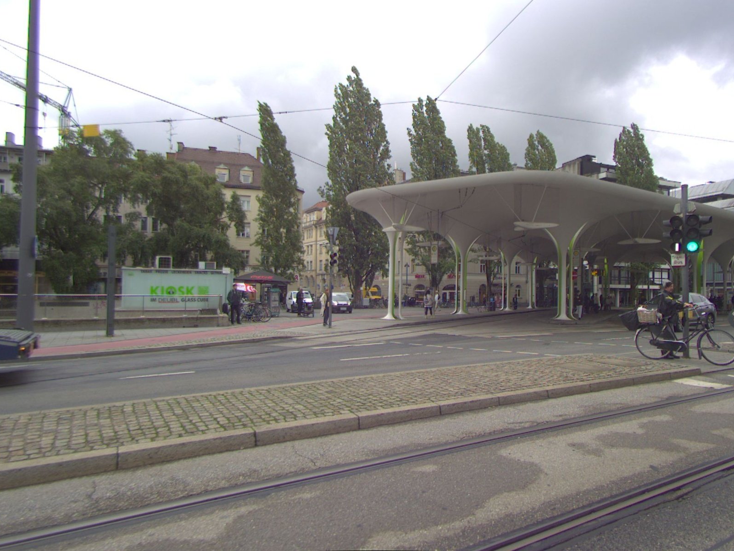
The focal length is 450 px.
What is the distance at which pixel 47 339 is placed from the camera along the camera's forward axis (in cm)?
735

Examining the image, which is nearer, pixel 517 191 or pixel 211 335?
pixel 211 335

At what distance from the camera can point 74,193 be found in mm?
45829

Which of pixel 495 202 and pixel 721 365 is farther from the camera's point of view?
pixel 495 202

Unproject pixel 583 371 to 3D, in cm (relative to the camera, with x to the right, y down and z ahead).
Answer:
(351, 149, 722)

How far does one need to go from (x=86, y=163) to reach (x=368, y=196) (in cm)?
3413

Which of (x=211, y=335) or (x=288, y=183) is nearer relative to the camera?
(x=211, y=335)

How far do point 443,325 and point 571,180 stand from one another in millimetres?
8355

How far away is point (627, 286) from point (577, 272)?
43.0 metres

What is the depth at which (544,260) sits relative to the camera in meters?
65.5

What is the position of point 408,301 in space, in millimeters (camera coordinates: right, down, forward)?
(5977, 3603, 64331)

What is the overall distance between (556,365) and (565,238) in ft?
71.0

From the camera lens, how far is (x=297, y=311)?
1215 inches

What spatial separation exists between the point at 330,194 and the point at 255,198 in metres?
12.8

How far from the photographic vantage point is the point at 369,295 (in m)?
64.5

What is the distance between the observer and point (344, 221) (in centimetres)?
5493

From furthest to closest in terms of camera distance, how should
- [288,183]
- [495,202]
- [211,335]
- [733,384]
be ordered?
[288,183]
[495,202]
[211,335]
[733,384]

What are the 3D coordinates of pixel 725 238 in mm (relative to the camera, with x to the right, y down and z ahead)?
(32819, -3251, 40553)

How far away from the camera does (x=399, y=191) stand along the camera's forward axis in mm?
22568

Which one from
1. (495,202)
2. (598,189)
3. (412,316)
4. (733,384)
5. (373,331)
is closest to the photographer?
(733,384)

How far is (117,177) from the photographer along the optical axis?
45.5 m

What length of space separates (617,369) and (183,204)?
162ft

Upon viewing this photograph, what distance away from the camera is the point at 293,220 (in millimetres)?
53857
